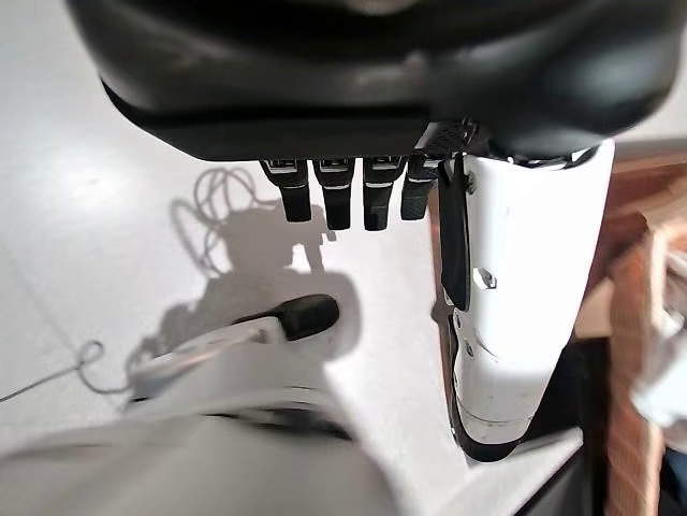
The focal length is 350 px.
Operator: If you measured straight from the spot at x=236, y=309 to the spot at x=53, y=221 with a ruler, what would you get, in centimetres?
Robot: 27.4 cm
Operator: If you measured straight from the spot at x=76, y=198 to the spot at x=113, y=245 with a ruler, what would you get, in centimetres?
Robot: 8.1 cm
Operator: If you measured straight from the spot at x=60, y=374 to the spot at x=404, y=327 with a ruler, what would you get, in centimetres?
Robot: 52.3 cm
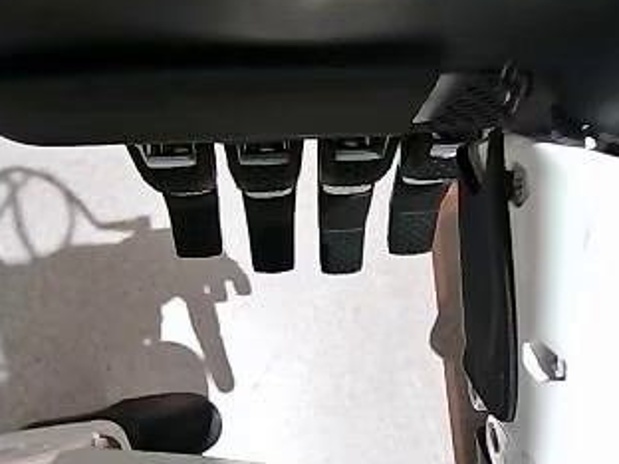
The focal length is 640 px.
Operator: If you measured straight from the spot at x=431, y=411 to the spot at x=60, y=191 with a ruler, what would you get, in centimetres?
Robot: 43.0 cm
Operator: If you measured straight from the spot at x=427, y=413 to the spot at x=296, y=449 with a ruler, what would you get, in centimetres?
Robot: 15.4 cm
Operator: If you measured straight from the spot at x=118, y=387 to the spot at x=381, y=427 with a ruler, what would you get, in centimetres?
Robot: 27.0 cm
